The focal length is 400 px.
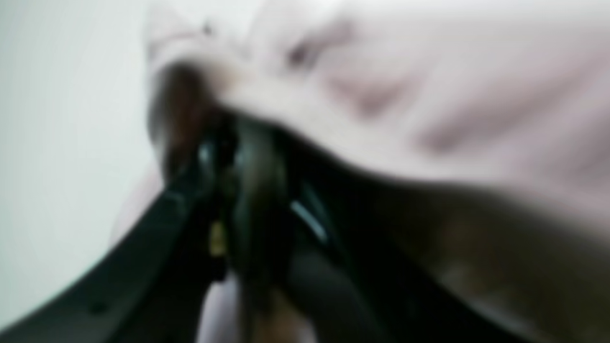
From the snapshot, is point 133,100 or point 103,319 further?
point 133,100

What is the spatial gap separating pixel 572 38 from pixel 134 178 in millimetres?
180

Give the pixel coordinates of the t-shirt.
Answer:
(482, 79)

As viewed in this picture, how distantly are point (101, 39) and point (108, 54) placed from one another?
0.69 inches

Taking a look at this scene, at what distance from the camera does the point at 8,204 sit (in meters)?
0.239

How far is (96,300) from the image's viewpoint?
5.4 centimetres

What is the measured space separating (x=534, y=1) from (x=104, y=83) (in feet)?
0.689

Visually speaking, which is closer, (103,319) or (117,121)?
(103,319)

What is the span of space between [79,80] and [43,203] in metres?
0.080

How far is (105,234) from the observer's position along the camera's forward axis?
190mm

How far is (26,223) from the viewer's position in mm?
225

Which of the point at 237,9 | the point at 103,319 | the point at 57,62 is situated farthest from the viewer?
the point at 57,62

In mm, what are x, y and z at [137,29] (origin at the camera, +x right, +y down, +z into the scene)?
(-98, -83, 220)

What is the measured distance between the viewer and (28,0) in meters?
0.303

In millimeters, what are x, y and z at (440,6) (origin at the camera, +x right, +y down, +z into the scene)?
(44, -54, 136)

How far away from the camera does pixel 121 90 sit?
0.699 ft

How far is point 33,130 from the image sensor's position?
0.811 feet

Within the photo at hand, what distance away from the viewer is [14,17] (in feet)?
1.005
